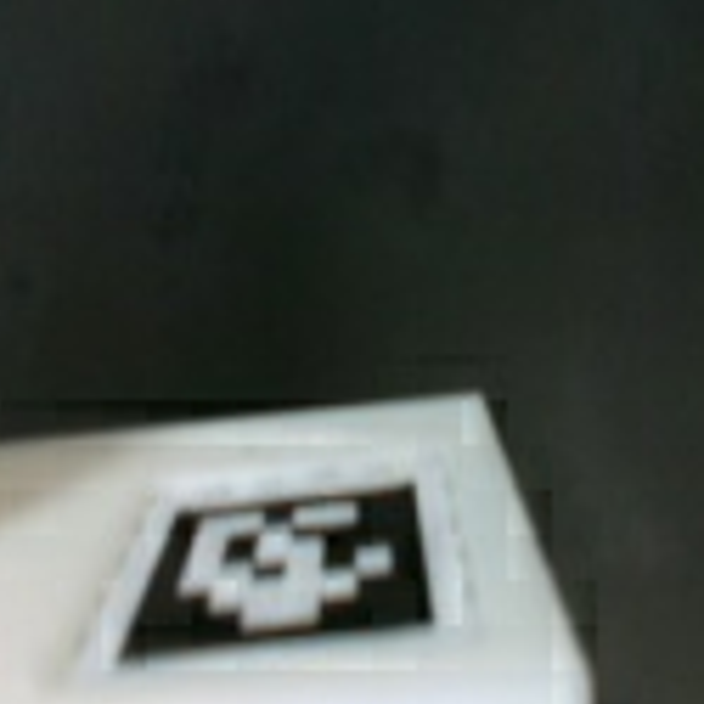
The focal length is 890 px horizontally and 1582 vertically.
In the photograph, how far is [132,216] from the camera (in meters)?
0.129

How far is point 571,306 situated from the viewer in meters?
0.131

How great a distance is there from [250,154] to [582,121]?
4.8 centimetres

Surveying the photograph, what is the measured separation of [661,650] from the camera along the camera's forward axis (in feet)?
0.460

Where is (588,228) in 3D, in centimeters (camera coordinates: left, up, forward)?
(-3.5, 1.0, 12.9)

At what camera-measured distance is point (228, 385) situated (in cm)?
13.4

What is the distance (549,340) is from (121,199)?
6.4cm

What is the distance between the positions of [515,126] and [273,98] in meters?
0.035

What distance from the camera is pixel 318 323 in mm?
132

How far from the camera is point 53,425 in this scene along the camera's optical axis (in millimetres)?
135

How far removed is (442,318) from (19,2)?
0.212 ft

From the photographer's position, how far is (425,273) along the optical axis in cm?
13.0

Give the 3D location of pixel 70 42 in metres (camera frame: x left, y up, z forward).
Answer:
(0.039, 0.024, 0.125)

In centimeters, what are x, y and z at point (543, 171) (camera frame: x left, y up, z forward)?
(-2.8, 1.5, 12.8)

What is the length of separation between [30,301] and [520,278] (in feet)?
0.236

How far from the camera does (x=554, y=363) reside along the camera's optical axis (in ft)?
0.435

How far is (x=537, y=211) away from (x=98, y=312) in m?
0.065

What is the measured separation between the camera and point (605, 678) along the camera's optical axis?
141 millimetres
